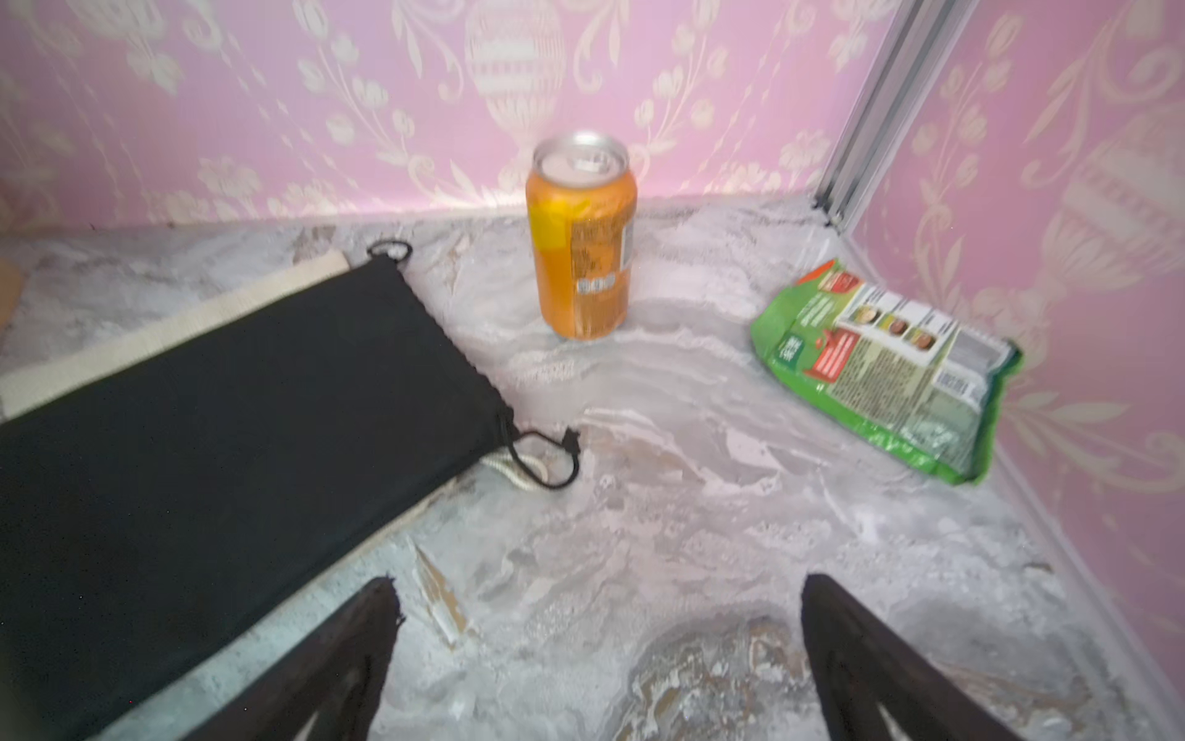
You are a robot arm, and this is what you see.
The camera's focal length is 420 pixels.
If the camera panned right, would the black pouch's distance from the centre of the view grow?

yes

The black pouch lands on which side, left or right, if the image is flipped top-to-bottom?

left

